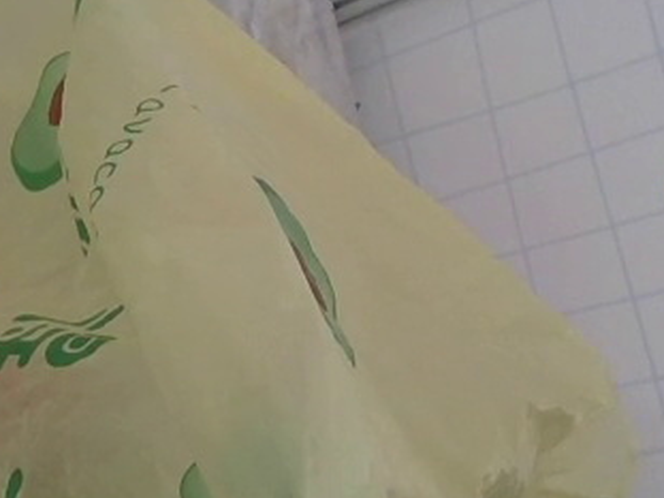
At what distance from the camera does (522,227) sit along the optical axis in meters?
0.825

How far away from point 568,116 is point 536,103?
34 mm

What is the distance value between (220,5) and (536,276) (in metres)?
0.400

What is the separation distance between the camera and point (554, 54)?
0.823 m

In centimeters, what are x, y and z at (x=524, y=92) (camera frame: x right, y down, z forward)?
(18.8, -15.2, 83.2)

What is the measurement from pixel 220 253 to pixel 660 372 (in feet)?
2.397

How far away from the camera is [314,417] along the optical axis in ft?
0.326

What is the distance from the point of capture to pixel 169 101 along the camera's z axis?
0.475 feet

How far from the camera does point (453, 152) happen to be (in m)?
0.854

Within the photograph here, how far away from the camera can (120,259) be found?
12.6cm

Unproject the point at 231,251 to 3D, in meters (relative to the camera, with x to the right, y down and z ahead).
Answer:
(-0.015, 0.000, 0.123)

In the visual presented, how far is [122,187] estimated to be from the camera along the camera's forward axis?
134 mm

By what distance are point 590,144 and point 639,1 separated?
13.8cm

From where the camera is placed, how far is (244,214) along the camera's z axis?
128 mm

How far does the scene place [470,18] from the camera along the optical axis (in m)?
0.856

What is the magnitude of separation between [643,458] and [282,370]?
751 mm

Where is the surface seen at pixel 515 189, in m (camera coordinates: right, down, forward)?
(0.180, -0.058, 0.829)
